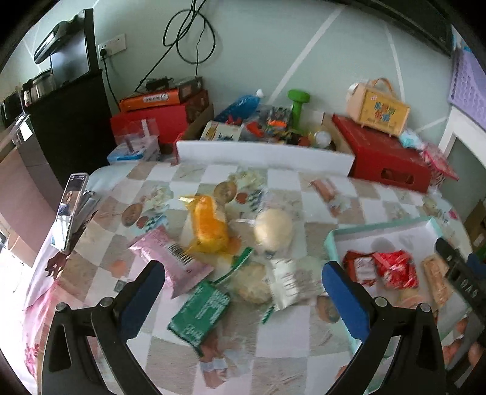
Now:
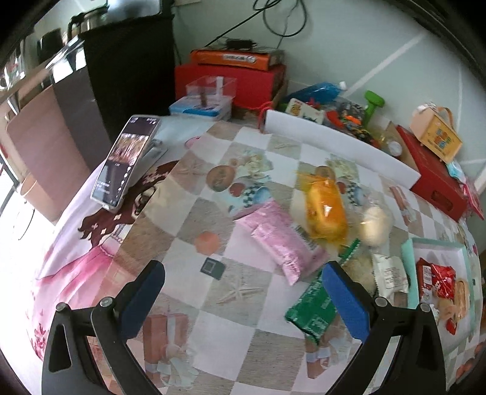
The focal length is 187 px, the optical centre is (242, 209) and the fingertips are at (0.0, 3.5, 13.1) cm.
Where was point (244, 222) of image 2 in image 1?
[133, 248]
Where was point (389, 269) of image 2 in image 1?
[288, 273]
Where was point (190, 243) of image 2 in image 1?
[108, 270]
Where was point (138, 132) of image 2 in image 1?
[74, 188]
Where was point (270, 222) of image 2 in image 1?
[147, 245]
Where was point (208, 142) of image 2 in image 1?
[125, 185]
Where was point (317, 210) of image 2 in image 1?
[197, 227]
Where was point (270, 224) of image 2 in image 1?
[147, 246]
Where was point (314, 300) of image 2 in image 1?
[188, 311]
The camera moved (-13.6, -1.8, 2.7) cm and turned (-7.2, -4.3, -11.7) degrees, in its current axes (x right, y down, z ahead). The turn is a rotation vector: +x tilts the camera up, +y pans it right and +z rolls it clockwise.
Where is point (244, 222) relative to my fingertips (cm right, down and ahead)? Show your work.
In image 1: (133, 248)
Lens distortion: too large to triangulate
Depth by eye ≈ 20.3 cm
Right of the camera = (x − centre x) × depth / focal length = (244 − 242) × 20.3 / 187 = 0.2 cm
Down from the camera = (y − centre y) × depth / focal length = (222 − 209) × 20.3 / 187 = 1.4 cm
From the fingertips = (right, down, depth) − fingertips = (0.2, 1.4, 20.3) − (0.0, 3.5, 13.1) = (0.2, -2.1, 7.2) cm
Would the fingertips close on that exact spot? no
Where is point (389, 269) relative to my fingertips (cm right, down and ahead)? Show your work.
In image 1: (288, 273)
Lens distortion: too large to triangulate
Depth by eye ≈ 17.8 cm
Right of the camera ≈ 19.1 cm
Down from the camera ≈ 7.8 cm
From the fingertips = (right, down, depth) − fingertips = (19.1, 7.8, 17.8) − (0.0, 3.5, 13.1) = (19.1, 4.3, 4.7) cm
Would the fingertips close on that exact spot? no
